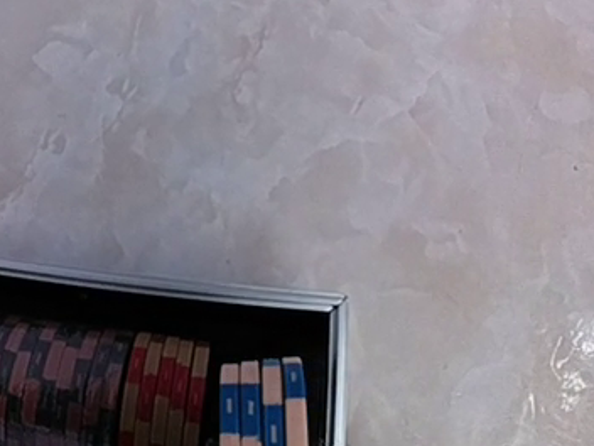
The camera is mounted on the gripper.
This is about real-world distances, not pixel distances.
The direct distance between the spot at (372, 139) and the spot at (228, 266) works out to 63 mm.
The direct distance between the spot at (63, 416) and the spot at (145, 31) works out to 131 mm.
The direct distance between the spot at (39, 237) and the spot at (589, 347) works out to 182 mm.
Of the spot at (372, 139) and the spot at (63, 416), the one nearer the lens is the spot at (63, 416).
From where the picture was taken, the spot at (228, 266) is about 174 mm away.
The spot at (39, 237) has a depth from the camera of 167 mm.
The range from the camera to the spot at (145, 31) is 191 mm.
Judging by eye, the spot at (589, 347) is 185 mm from the camera.
